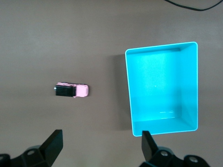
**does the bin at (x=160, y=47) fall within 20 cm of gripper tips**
Nope

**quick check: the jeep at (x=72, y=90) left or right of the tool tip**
Left, that's it.

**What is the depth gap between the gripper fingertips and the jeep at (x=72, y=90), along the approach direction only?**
That'd be 38.6 cm.

